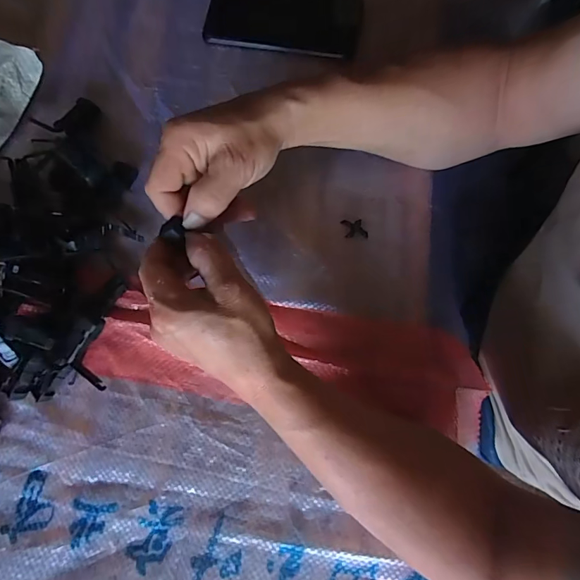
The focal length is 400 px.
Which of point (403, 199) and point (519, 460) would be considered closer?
point (403, 199)

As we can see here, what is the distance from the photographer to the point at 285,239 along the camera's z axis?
36.9 centimetres

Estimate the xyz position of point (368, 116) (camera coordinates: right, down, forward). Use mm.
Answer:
(62, -138, 316)

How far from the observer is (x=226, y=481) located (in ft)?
1.105

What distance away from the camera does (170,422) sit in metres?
0.348

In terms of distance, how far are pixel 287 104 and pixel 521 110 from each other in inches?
7.31

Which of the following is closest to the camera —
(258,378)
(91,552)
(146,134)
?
(258,378)

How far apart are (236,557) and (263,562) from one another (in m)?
0.022

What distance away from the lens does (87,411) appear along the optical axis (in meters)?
0.353

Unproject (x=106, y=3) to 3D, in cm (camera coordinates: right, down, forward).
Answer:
(-20.3, -31.7, 43.8)

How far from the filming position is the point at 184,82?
41.4 cm

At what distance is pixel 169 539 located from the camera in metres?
0.330

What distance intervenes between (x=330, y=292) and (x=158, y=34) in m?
0.336

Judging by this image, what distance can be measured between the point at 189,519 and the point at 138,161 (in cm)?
33.2

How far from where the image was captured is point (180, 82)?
1.360 feet

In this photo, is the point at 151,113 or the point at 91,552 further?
the point at 151,113

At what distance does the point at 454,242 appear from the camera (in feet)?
1.526

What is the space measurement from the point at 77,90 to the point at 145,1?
126 millimetres

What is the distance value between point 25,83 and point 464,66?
16.27 inches

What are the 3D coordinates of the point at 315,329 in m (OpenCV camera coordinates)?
(0.023, 0.035, 0.358)

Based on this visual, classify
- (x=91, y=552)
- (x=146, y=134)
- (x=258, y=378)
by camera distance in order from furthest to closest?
(x=146, y=134)
(x=91, y=552)
(x=258, y=378)

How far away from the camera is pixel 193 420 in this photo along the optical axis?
34.7 centimetres

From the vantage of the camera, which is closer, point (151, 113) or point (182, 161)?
point (182, 161)
